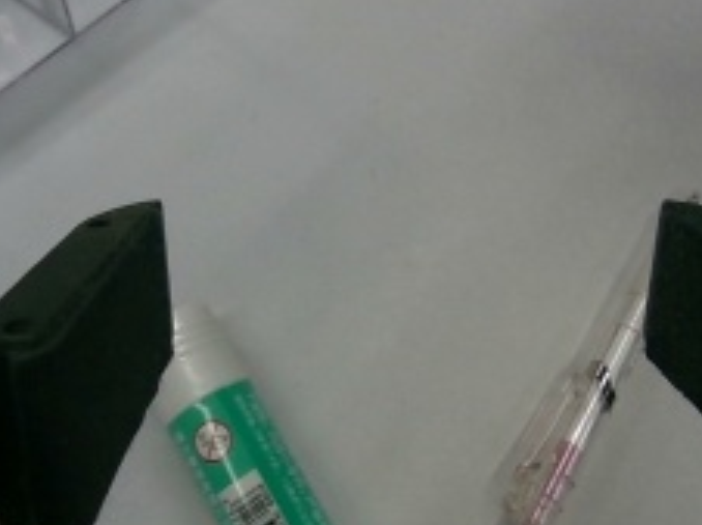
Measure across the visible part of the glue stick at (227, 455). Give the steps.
Real size ≈ 2.2 cm
Edges: (196, 473), (274, 428)
Size in pixels = √((274 - 196)² + (473 - 428)²) = 90 px
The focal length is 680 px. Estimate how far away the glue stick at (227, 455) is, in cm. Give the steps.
Distance = focal length × real size / size in pixels = 680 × 2.2 / 90 = 16.6 cm
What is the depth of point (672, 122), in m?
0.275
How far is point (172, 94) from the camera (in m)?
0.243
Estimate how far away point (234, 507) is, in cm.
16.1
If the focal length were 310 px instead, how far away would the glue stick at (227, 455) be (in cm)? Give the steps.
Distance = focal length × real size / size in pixels = 310 × 2.2 / 90 = 7.6 cm
